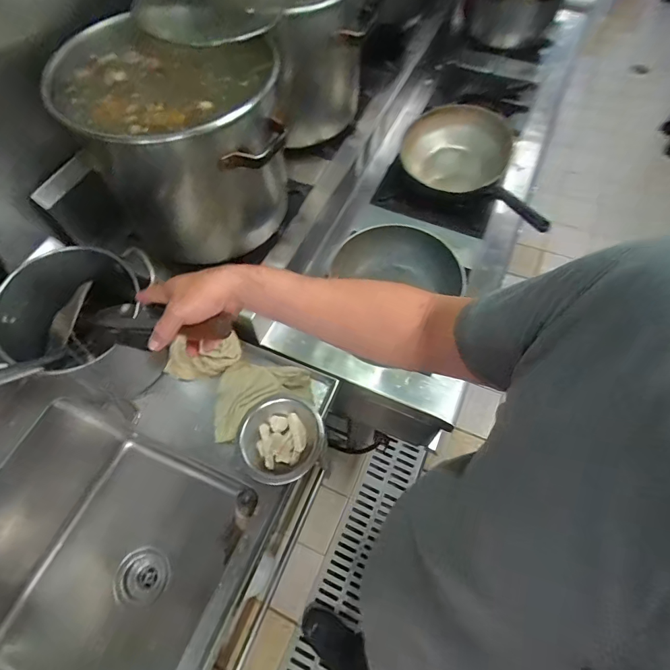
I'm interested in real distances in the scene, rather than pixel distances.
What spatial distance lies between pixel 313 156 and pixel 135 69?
486mm

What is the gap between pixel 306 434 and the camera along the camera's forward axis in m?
0.733

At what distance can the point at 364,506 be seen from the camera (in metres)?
1.586

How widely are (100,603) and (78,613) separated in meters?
0.048

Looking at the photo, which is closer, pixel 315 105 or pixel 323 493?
pixel 315 105

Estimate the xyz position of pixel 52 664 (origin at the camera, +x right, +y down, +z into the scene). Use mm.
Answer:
(-646, 756, 939)

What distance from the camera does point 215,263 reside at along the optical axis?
0.879m

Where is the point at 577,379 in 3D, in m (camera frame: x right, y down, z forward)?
(0.154, 0.029, 0.261)

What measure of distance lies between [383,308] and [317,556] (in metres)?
1.313

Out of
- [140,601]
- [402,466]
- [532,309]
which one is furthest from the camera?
[402,466]

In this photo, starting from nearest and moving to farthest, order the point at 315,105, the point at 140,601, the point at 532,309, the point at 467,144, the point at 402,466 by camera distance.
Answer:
1. the point at 532,309
2. the point at 140,601
3. the point at 315,105
4. the point at 467,144
5. the point at 402,466

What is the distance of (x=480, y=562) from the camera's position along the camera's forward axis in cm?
29.3

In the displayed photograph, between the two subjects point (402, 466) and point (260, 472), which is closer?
point (260, 472)

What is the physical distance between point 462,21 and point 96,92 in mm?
1279

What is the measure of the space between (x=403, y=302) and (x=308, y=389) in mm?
375

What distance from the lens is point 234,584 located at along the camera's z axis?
69.3cm

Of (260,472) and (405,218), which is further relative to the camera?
(405,218)

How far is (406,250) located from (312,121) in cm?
49.6

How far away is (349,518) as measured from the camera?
1560 mm

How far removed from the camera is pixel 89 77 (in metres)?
0.682

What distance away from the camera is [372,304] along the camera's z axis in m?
0.498

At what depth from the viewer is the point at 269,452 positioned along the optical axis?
2.400 feet

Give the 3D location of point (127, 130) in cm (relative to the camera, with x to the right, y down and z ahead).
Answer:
(-31.8, -31.3, 62.6)
